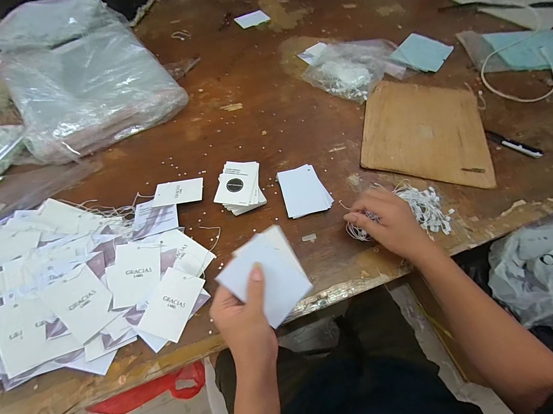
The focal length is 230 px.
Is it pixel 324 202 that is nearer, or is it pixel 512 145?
pixel 324 202

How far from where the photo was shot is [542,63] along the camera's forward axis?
566 mm

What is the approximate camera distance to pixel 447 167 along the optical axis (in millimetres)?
451

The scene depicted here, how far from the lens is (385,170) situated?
45.2 centimetres

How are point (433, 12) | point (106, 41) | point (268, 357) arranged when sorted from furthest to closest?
point (433, 12)
point (106, 41)
point (268, 357)

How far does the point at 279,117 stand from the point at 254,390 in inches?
19.56

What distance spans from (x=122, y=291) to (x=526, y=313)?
0.974 meters

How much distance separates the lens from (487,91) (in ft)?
1.797

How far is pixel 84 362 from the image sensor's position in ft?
1.017

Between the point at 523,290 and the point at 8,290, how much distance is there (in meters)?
1.130

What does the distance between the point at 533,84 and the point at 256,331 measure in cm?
80.0

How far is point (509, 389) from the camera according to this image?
0.947 feet

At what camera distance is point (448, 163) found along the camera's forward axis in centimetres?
45.7

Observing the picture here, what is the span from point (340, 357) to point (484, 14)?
1.008m

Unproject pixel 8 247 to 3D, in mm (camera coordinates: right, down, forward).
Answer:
(-388, 59, 336)

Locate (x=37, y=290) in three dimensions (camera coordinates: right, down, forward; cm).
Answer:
(-32.1, 11.2, 31.2)

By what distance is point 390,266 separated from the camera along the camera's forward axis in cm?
37.2

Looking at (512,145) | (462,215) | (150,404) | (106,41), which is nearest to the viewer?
(462,215)

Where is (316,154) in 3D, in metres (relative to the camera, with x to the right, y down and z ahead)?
(0.084, -0.110, 0.484)

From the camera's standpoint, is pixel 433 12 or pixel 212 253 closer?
pixel 212 253

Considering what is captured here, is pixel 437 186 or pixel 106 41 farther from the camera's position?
pixel 106 41

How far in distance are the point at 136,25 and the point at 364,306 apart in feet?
3.552

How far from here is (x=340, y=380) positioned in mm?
389
